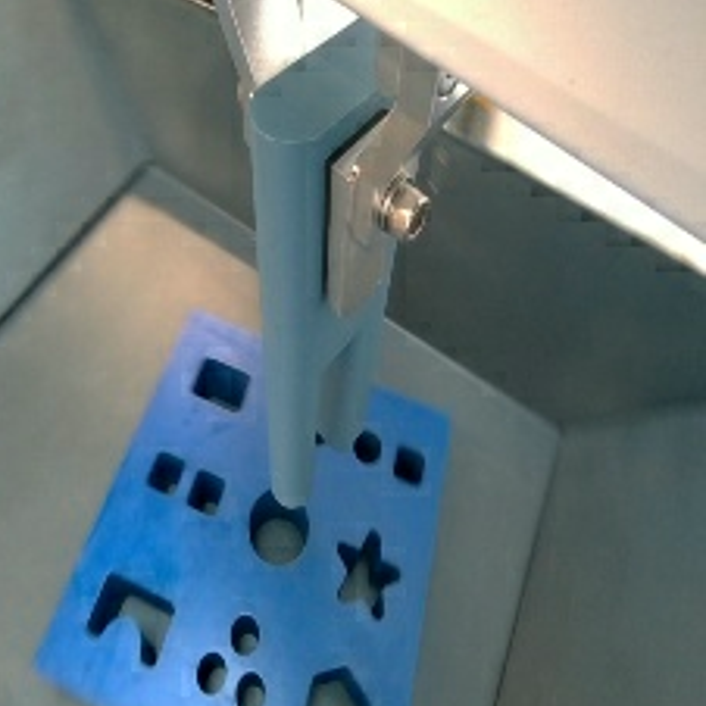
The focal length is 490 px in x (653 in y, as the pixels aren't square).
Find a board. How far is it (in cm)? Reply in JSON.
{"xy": [204, 573], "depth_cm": 33.1}
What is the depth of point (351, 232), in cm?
12.4
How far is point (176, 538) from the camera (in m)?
0.340
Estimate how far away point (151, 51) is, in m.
0.506
